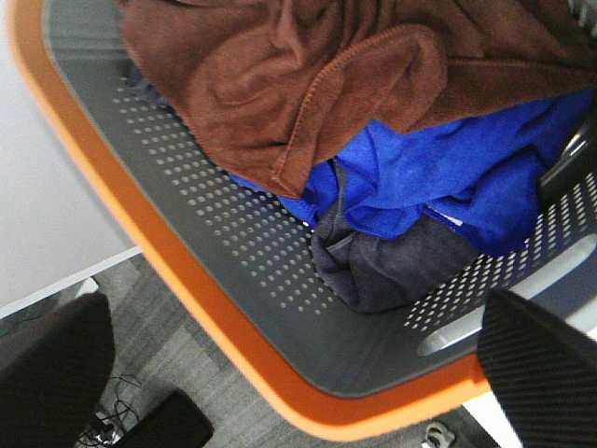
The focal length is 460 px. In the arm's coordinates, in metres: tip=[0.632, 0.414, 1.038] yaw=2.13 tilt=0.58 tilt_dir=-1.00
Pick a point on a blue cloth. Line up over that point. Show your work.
Blue cloth: pixel (448, 178)
Going straight down, the gripper lands at: (482, 151)
Gap right in the picture ≈ -0.017 m
Gap up in the picture ≈ -0.020 m
Picture right, in the arm's axes = (cos(yaw), sin(yaw)) = (cos(2.13), sin(2.13)) = (-0.531, 0.848)
Picture up, in the arm's axes = (-sin(yaw), cos(yaw)) = (-0.848, -0.531)
Move = gap right · picture right + gap up · picture up = -0.017 · (-0.531, 0.848) + (-0.020) · (-0.848, -0.531) = (0.026, -0.004) m
Target = tip + move = (0.632, 0.414) + (0.026, -0.004) = (0.658, 0.410) m
Length of the move = √(0.026² + (-0.004)²) = 0.026 m
Lined up to begin with (within 0.02 m)? 0.026 ≥ 0.02, so no
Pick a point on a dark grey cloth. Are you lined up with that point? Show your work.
Dark grey cloth: pixel (392, 266)
Going straight down, the gripper lands at: (482, 151)
Gap right in the picture ≈ -0.049 m
Gap up in the picture ≈ -0.097 m
Picture right, in the arm's axes = (cos(yaw), sin(yaw)) = (cos(2.13), sin(2.13)) = (-0.531, 0.848)
Picture up, in the arm's axes = (-sin(yaw), cos(yaw)) = (-0.848, -0.531)
Move = gap right · picture right + gap up · picture up = -0.049 · (-0.531, 0.848) + (-0.097) · (-0.848, -0.531) = (0.108, 0.010) m
Target = tip + move = (0.632, 0.414) + (0.108, 0.010) = (0.740, 0.424) m
Length of the move = √(0.108² + 0.010²) = 0.108 m
Lined up (within 0.02 m)? 0.108 ≥ 0.02, so no
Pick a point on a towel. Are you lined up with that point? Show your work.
Towel: pixel (281, 84)
Going straight down, the gripper lands at: (482, 151)
Gap right in the picture ≈ -0.146 m
Gap up in the picture ≈ 0.031 m
Picture right, in the arm's axes = (cos(yaw), sin(yaw)) = (cos(2.13), sin(2.13)) = (-0.531, 0.848)
Picture up, in the arm's axes = (-sin(yaw), cos(yaw)) = (-0.848, -0.531)
Move = gap right · picture right + gap up · picture up = -0.146 · (-0.531, 0.848) + 0.031 · (-0.848, -0.531) = (0.051, -0.140) m
Target = tip + move = (0.632, 0.414) + (0.051, -0.140) = (0.683, 0.274) m
Length of the move = √(0.051² + (-0.140)²) = 0.149 m
Lined up (within 0.02 m)? 0.149 ≥ 0.02, so no
